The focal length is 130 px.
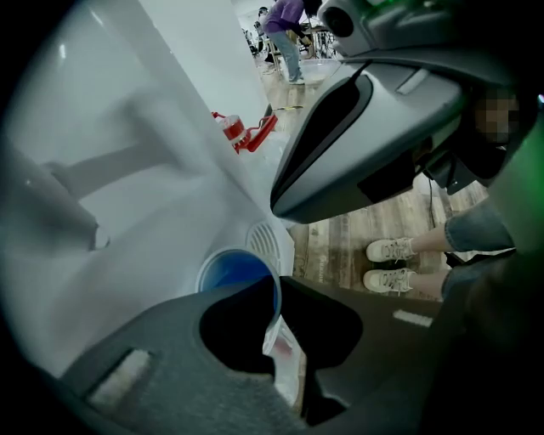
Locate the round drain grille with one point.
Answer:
(263, 242)

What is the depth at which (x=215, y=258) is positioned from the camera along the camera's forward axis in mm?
112

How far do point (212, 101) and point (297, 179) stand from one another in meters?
0.57

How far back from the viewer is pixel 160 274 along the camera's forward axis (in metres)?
0.06

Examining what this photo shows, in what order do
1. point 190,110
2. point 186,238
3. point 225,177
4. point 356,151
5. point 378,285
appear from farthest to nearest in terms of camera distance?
point 378,285, point 225,177, point 186,238, point 190,110, point 356,151

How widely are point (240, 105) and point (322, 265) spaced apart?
0.92m

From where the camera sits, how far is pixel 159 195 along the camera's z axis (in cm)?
6.5

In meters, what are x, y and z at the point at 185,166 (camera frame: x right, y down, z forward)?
(-0.061, -0.034, 0.076)

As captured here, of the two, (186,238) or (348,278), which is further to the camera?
(348,278)

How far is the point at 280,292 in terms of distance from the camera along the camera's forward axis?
0.10 meters

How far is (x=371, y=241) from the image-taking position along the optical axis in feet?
1.70

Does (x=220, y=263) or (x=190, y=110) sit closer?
(x=190, y=110)

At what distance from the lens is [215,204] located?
0.375 ft

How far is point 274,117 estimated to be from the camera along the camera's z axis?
215 mm

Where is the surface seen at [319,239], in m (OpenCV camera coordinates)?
(0.221, 0.117, 0.592)

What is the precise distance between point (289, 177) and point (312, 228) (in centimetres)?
58.0

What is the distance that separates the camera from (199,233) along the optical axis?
3.92 inches

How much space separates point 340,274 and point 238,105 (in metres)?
0.98
